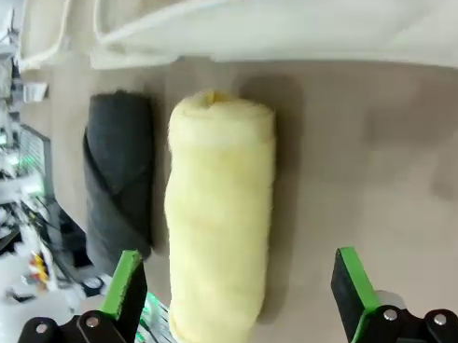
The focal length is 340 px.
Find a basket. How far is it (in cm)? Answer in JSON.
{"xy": [366, 31], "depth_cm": 13.5}
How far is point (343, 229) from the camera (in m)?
0.231
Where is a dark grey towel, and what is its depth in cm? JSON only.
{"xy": [118, 176], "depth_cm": 35.8}
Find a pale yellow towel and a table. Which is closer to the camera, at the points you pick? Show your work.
Pale yellow towel: at (218, 223), depth ≈ 23.5 cm
Table: at (412, 157), depth ≈ 19.2 cm
Depths: 19.2 < 23.5
Closer: table
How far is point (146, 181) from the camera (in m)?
0.389
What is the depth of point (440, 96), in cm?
17.5
